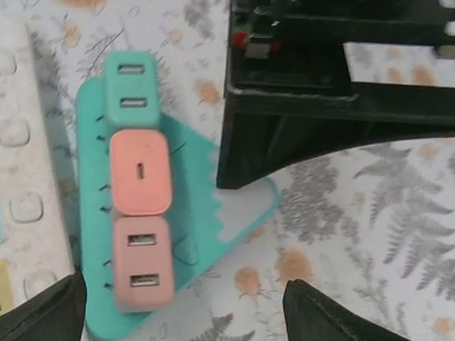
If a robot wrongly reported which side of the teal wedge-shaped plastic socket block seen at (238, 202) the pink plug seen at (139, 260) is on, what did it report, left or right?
right
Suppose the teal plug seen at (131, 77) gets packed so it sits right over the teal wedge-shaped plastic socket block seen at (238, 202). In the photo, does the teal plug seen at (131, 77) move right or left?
right
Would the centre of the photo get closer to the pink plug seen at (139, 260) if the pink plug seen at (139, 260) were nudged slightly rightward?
yes
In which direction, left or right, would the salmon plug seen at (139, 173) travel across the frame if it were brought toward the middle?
right
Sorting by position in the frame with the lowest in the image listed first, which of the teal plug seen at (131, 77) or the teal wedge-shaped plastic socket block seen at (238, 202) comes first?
the teal wedge-shaped plastic socket block
